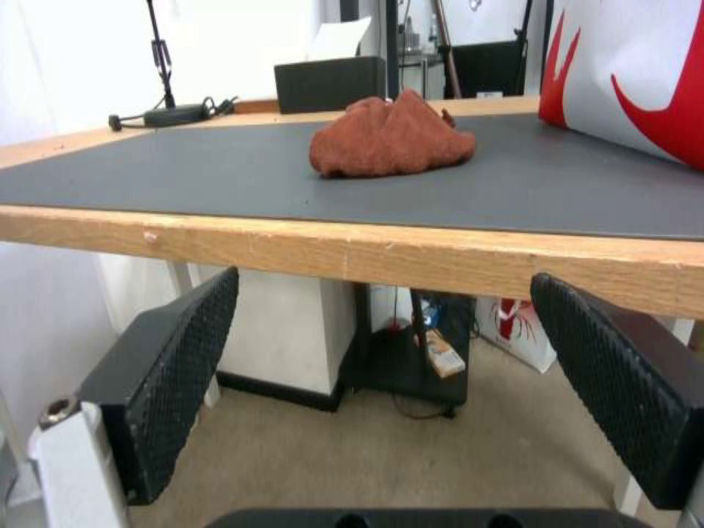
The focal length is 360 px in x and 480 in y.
Q1. I'd like to know the distance between the towel at 393,135 and the bag at 631,74. (Unit: centimetres) Answer in JSON.
A1. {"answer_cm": 21.6}

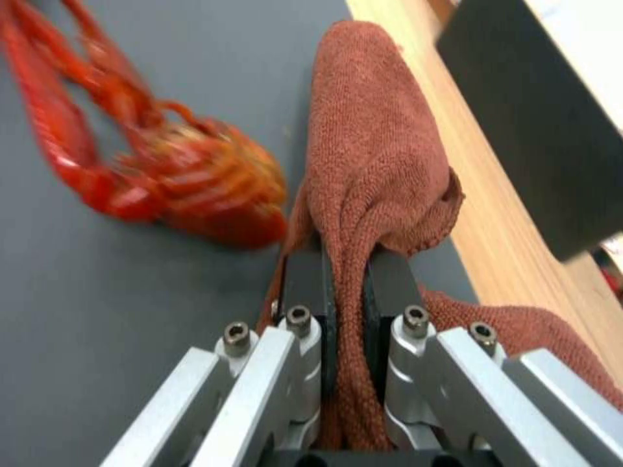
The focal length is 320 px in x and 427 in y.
Q2. I'd like to know the distance between pixel 448,373 and the towel at 377,168. (Unit: centimetres) Answer in JSON.
A2. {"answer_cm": 6.8}

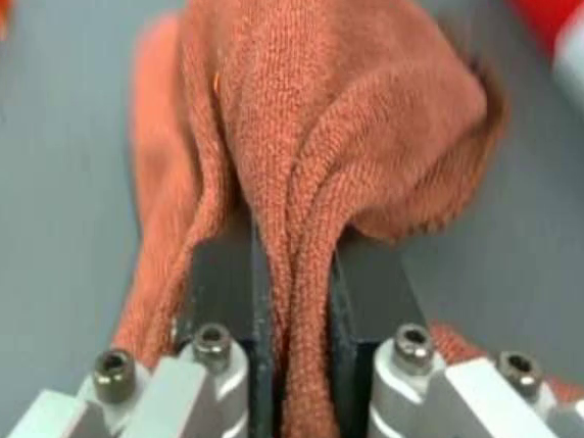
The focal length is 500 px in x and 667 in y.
Q3. I'd like to know the distance between the towel at 323,99 and pixel 361,285. (Unit: centimetres) Answer in JSON.
A3. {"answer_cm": 4.2}

